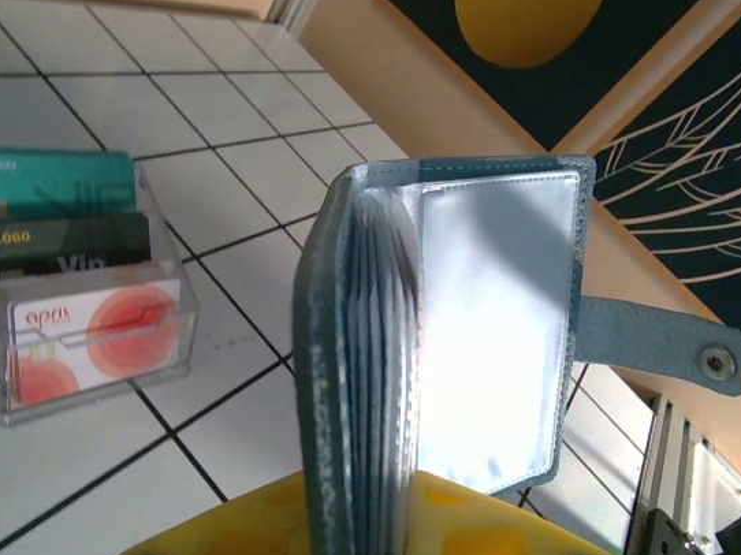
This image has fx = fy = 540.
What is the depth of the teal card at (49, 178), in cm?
28.2
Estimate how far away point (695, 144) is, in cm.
58.0
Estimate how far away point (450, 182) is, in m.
0.124
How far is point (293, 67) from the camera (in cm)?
68.1
